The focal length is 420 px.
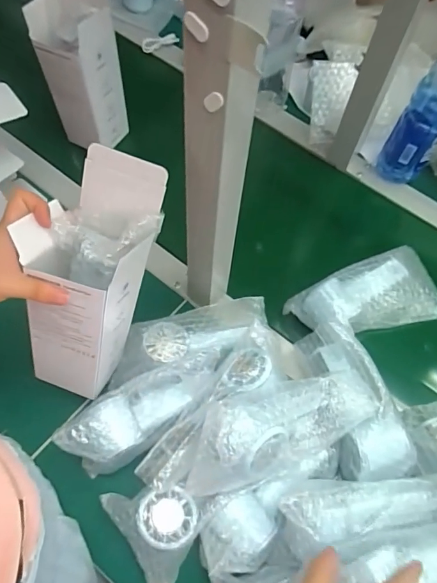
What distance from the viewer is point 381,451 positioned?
0.437 meters

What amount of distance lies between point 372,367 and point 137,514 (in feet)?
0.949

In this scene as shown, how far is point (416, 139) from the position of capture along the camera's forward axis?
0.631 metres

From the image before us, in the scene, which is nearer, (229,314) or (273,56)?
(229,314)

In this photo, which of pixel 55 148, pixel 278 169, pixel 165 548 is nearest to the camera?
pixel 165 548

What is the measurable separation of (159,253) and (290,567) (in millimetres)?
414

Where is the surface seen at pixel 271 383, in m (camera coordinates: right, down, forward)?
(0.056, 0.098, 0.439)

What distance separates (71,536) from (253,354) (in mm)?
253

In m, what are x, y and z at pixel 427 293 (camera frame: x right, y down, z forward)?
(0.289, 0.003, 0.583)

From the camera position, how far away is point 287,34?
0.783 meters

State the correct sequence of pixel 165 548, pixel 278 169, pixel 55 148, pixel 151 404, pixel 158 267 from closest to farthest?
pixel 165 548
pixel 151 404
pixel 158 267
pixel 55 148
pixel 278 169

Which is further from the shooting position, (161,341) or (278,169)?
(278,169)

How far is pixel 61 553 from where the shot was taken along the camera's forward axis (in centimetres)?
35.4

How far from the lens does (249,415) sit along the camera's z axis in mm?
384

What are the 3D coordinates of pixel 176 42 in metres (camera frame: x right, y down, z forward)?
(-0.079, -0.468, 0.834)

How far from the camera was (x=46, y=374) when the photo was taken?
0.452m

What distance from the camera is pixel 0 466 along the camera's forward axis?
0.321 m

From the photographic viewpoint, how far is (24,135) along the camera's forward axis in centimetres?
69.4

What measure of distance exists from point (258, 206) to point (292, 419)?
19.94 inches

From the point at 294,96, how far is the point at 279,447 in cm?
62.9

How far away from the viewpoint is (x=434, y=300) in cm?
58.5

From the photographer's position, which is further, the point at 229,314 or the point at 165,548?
the point at 229,314

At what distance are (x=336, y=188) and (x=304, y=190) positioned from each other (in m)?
0.058
